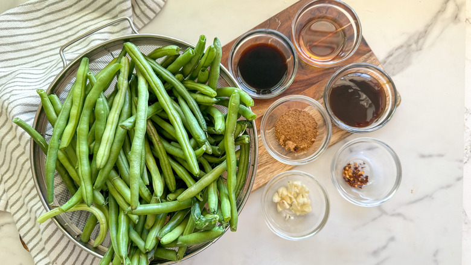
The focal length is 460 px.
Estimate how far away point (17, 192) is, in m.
0.486
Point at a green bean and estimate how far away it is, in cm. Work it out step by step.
Position in the image: (85, 132)
Opposite edges: (85, 202), (112, 65)
Apparent size = √((112 − 85)² + (202 − 65)²) = 140 px
Real size ≈ 12.5 cm
Distance from the camera = focal length × real size ÷ apparent size = 460 × 12.5 ÷ 140 = 41.1 cm
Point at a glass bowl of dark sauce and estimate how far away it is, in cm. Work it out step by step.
Position in the image: (360, 98)
Opposite edges: (323, 99), (397, 96)
Apparent size = √((397 − 323)² + (99 − 96)²) = 74 px
Real size ≈ 8.0 cm
Distance from the camera = focal length × real size ÷ apparent size = 460 × 8.0 ÷ 74 = 49.7 cm
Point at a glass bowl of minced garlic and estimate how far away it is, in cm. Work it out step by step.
Position in the image: (294, 205)
Opposite edges: (276, 175), (313, 235)
Apparent size = √((313 − 276)² + (235 − 175)²) = 70 px
Real size ≈ 7.8 cm
Distance from the camera = focal length × real size ÷ apparent size = 460 × 7.8 ÷ 70 = 51.3 cm
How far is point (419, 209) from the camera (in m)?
0.520
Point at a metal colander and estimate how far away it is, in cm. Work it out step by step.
Position in the image: (63, 88)
Opposite edges: (70, 239), (148, 34)
Apparent size = √((148 − 70)² + (239 − 34)²) = 219 px
Real size ≈ 21.4 cm
Distance from the camera = focal length × real size ÷ apparent size = 460 × 21.4 ÷ 219 = 44.9 cm
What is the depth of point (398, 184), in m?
0.504
